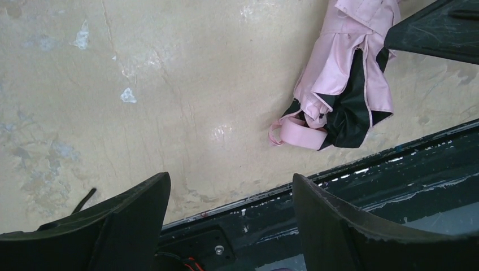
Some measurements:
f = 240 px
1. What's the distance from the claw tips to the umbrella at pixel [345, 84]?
It's 0.141m.
